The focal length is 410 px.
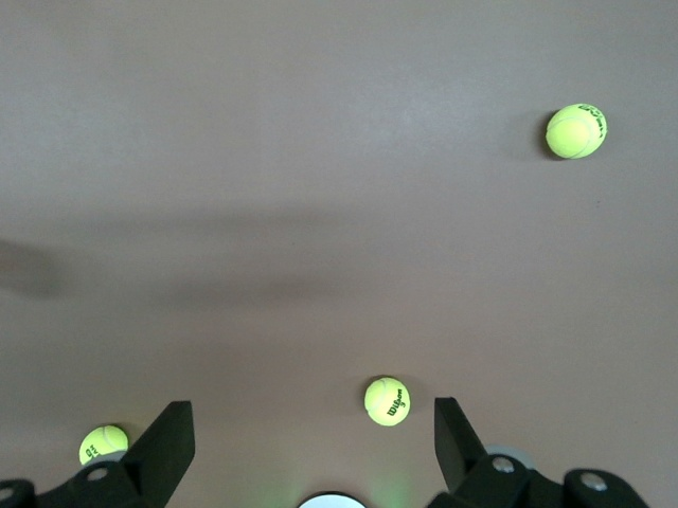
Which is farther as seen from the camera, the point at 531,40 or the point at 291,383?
the point at 291,383

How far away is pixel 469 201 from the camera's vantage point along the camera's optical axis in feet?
1.88

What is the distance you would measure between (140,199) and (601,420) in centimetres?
78.8

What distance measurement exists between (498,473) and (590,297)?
598 millimetres

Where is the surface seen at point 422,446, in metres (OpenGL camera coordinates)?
(0.133, -0.315, -0.673)

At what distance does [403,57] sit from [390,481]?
0.66 meters

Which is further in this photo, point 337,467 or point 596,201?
point 337,467

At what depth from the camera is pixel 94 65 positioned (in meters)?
0.54

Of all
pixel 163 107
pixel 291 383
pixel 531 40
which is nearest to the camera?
pixel 531 40

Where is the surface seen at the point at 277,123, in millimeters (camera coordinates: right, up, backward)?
(-88, 179, -554)

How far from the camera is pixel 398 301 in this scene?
0.61 m

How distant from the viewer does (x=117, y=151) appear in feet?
1.87

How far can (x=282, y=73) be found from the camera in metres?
0.54

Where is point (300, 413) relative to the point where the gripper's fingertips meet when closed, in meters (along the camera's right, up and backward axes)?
(-0.056, -0.197, -0.501)

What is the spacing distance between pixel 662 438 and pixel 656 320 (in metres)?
0.21

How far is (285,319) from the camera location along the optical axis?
625mm

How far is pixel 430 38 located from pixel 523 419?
587 mm

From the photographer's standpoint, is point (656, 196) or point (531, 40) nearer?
point (531, 40)

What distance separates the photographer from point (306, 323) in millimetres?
625

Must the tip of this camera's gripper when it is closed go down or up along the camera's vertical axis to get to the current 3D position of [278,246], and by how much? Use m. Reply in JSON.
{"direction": "up", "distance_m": 0.074}

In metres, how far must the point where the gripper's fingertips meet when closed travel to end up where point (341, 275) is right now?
0.44

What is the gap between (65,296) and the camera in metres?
0.63

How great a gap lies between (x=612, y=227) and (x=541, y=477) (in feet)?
1.91

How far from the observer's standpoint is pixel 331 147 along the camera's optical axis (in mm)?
560

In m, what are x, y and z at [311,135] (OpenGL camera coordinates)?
(-0.040, 0.163, -0.557)

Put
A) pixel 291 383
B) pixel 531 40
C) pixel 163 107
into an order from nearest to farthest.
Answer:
pixel 531 40, pixel 163 107, pixel 291 383

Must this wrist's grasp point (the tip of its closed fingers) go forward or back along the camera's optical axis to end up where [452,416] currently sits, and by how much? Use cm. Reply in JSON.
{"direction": "back", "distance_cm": 3.2}
